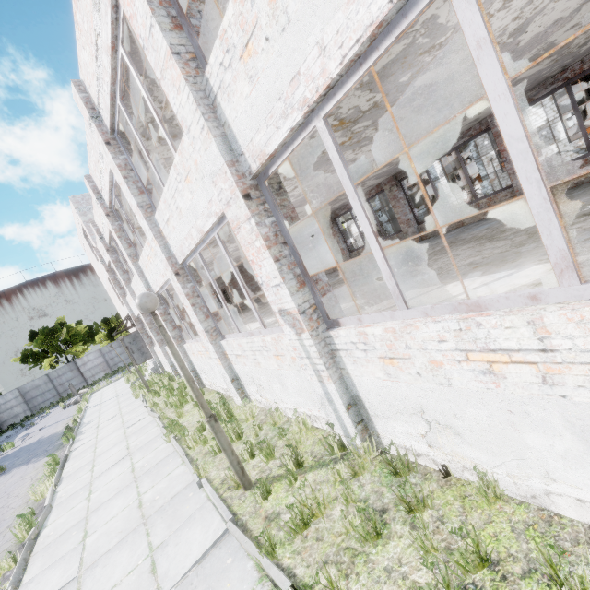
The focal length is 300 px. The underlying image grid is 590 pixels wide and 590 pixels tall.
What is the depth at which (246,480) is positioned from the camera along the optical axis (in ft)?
15.3

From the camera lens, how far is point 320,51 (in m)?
2.35

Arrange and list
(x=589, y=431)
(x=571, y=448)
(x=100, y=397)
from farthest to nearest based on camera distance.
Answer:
(x=100, y=397)
(x=571, y=448)
(x=589, y=431)

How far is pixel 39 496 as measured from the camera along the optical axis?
8289 mm

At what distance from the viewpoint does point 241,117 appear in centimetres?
338

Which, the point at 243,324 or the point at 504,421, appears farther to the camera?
the point at 243,324

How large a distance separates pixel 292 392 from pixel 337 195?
26.6 feet

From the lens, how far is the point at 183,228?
20.2 ft

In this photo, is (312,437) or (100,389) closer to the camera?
(312,437)

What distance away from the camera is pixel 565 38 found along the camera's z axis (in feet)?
17.7

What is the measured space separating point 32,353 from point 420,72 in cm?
4787

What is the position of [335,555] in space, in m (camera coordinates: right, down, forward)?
(0.42, 2.71, 3.07)

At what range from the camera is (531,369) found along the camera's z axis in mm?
2193

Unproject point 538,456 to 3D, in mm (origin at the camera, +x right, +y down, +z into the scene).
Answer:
(2023, 1342, 2447)

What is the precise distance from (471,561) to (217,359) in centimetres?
653

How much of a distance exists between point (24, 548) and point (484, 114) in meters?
15.8

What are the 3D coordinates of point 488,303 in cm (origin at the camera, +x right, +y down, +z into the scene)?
(153, 7, 234)

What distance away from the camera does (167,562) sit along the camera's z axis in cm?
400

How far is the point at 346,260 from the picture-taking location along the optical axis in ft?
56.4

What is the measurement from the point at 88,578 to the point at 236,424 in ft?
9.93

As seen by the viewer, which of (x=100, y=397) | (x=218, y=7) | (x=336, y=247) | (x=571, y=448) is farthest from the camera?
(x=100, y=397)

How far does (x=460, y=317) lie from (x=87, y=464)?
11830 mm

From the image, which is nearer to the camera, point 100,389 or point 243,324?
point 243,324
